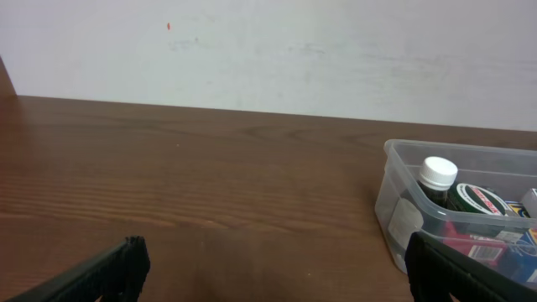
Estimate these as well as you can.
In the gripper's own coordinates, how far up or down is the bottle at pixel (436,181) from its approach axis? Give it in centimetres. down 6.5 cm
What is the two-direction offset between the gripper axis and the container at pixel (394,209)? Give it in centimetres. right 13.8 cm / down 11.7 cm
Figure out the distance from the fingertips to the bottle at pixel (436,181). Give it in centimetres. 22.3 cm
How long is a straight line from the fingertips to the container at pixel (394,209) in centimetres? 24.9 cm
